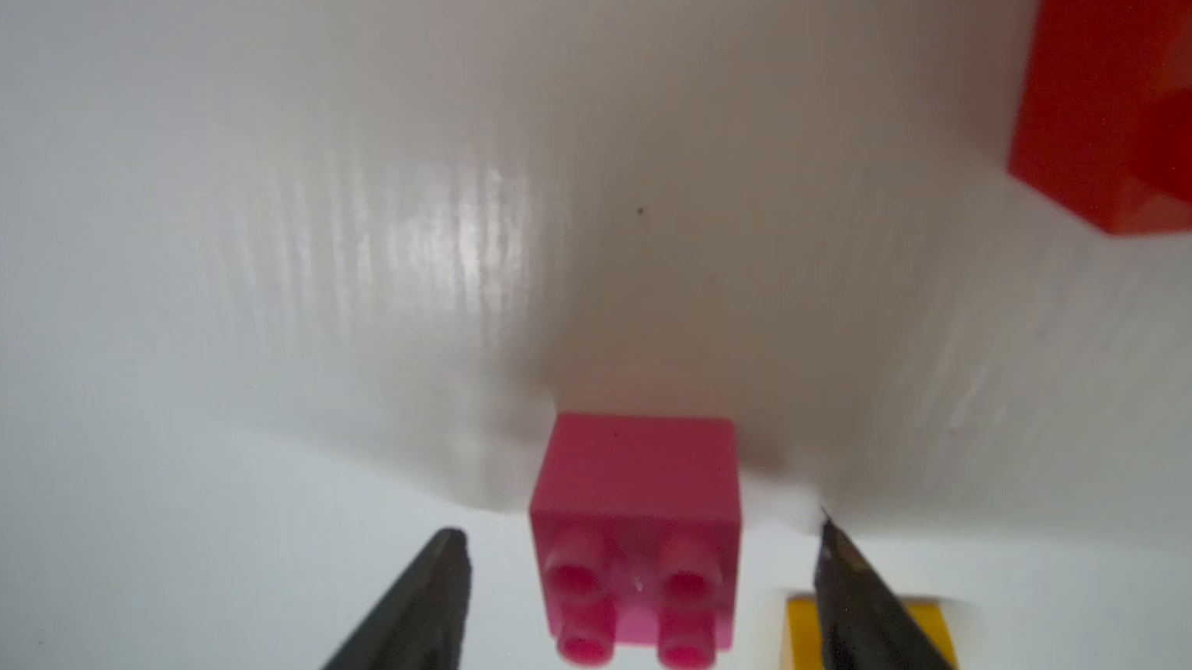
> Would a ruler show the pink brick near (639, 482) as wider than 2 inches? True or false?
False
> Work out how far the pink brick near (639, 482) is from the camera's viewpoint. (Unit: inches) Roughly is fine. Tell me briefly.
The distance from the camera to the pink brick near (639, 482) is 3 inches.
